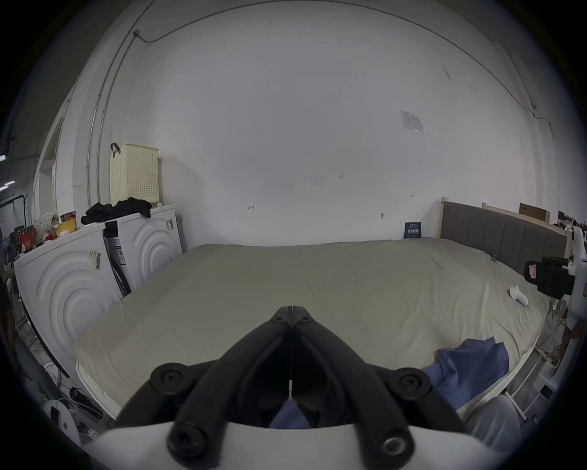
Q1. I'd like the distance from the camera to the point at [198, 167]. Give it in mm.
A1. 1143 mm

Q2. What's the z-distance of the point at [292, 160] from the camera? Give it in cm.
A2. 112.8 cm

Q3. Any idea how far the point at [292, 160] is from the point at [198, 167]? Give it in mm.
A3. 724 mm

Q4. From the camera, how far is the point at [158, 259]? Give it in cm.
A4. 89.4 cm

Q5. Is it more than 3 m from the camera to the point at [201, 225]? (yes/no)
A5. no

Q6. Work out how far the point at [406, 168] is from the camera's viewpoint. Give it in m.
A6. 1.105 m

